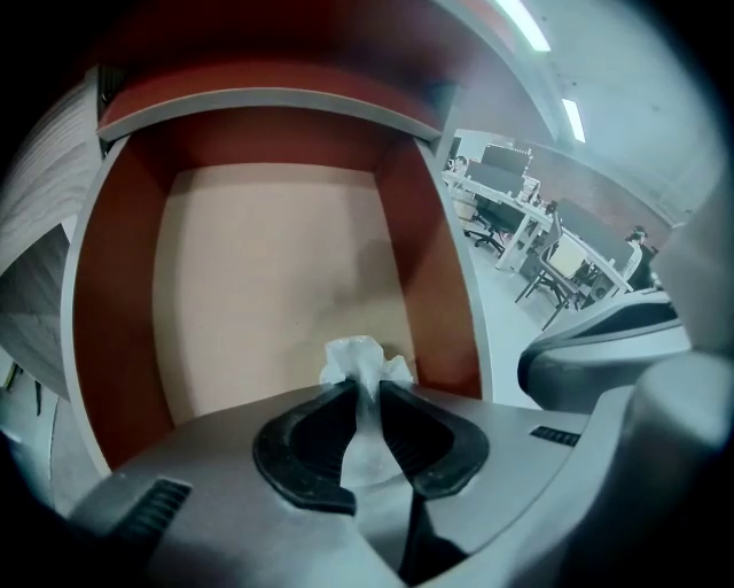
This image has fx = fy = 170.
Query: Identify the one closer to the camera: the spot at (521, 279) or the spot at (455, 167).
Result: The spot at (521, 279)
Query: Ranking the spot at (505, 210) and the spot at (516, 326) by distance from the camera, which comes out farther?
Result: The spot at (505, 210)
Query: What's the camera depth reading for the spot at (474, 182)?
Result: About 1.76 metres
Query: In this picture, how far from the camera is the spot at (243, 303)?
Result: About 0.09 metres
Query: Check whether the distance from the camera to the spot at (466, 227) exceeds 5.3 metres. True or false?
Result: False
